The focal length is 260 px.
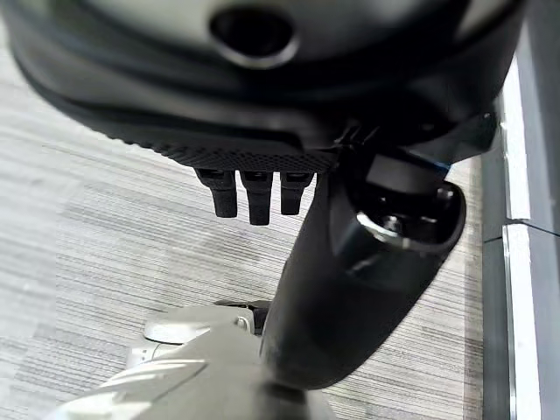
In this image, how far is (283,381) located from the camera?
105mm

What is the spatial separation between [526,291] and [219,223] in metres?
0.636

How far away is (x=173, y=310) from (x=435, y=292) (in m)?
0.585

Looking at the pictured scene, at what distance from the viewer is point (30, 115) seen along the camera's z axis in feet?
1.889

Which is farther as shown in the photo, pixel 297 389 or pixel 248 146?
pixel 297 389

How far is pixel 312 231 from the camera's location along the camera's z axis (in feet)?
0.246

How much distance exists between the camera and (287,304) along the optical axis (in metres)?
0.087

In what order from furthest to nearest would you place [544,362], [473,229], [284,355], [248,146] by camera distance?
[473,229] > [544,362] > [284,355] > [248,146]

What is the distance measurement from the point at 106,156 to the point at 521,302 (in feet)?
2.964

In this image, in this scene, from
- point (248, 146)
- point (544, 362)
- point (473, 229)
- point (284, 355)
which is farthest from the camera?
point (473, 229)

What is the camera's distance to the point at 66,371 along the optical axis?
1.599 ft

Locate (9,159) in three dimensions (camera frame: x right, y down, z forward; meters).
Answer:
(-0.592, -0.127, 0.545)

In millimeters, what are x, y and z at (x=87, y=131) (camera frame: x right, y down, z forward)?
(-455, -197, 589)

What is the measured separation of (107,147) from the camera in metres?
0.588

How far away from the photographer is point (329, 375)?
3.45 inches

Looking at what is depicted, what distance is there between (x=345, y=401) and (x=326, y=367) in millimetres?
570

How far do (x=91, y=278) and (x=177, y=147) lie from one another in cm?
59.5

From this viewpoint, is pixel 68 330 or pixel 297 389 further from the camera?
pixel 68 330

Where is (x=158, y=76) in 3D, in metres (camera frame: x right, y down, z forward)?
(-0.023, -0.025, 0.046)

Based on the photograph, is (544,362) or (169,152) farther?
(544,362)

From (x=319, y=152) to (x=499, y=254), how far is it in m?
0.699

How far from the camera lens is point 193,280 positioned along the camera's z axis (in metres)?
0.552

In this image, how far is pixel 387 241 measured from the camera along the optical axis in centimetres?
5.7
